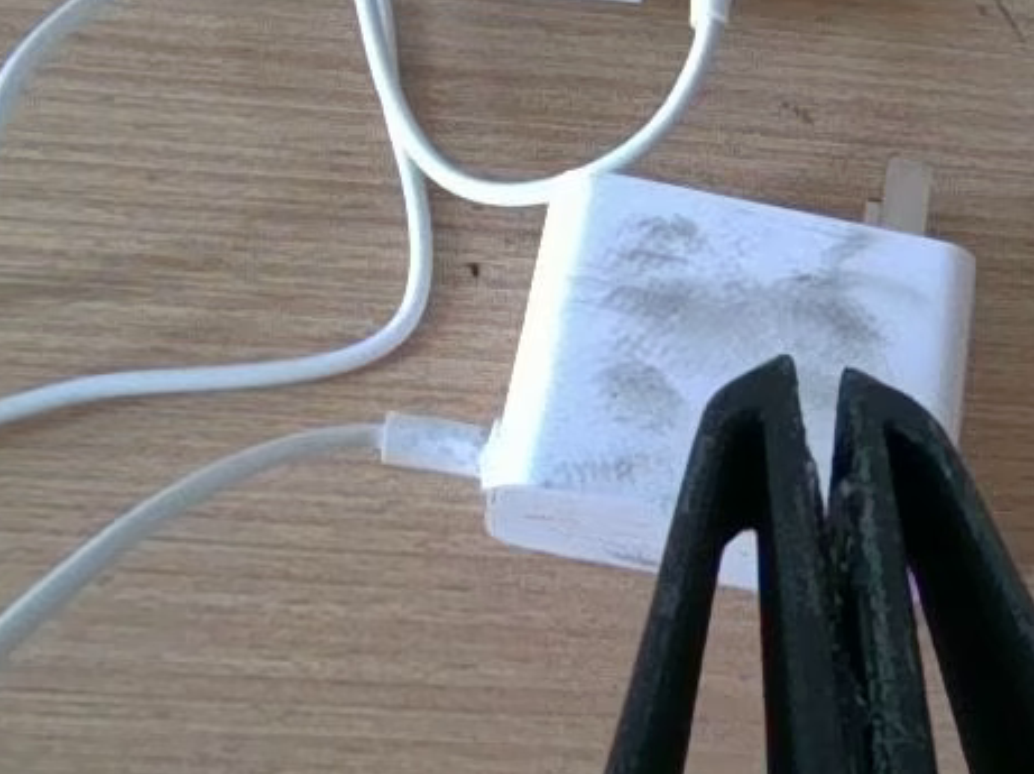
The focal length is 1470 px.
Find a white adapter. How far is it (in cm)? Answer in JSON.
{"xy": [694, 281], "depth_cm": 18.4}
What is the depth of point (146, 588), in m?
0.193
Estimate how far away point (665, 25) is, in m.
0.227
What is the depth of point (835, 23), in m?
0.232
